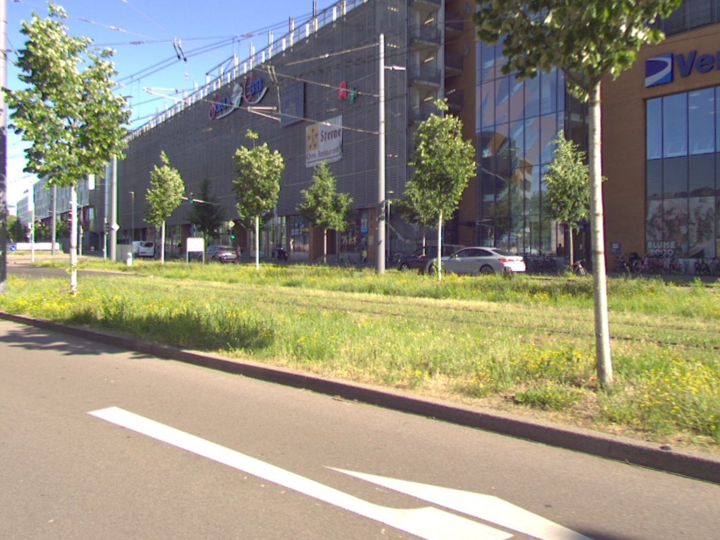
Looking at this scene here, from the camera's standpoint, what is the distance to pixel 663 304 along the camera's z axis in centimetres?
1483

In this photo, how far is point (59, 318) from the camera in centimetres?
1104

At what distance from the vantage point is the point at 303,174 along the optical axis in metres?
63.3

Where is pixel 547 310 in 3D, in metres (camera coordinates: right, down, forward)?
(4.66, 0.97, 15.39)

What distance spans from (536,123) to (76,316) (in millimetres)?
34910

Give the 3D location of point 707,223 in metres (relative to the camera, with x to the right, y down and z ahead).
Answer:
(19.73, -2.57, 34.77)

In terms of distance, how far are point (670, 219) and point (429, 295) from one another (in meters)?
24.7

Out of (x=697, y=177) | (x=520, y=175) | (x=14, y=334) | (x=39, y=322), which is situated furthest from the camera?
(x=520, y=175)

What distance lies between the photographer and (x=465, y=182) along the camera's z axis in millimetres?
21928

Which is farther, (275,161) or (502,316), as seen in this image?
(275,161)

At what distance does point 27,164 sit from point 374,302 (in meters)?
9.00

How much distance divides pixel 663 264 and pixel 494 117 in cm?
1509

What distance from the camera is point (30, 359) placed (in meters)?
12.5

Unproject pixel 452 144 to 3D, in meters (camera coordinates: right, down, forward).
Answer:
(3.27, -4.29, 21.53)

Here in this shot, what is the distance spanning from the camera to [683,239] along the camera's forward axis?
35914 millimetres

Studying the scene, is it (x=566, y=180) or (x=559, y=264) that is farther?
(x=559, y=264)

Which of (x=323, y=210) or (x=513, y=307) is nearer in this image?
(x=513, y=307)

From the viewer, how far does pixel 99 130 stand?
42.9 feet

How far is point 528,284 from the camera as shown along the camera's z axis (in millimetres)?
18597

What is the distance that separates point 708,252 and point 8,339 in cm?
3546

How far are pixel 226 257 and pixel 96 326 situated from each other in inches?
1584

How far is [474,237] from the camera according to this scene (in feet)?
164

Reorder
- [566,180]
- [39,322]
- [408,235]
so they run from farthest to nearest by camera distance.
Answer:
[408,235] → [566,180] → [39,322]
